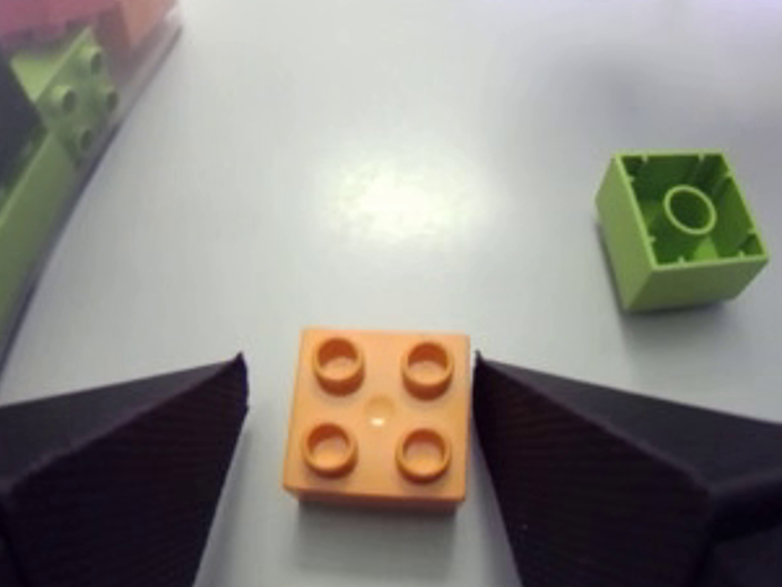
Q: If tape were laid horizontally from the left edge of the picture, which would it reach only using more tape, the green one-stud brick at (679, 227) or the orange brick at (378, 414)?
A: the green one-stud brick
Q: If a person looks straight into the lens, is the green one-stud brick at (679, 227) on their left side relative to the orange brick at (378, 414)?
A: yes
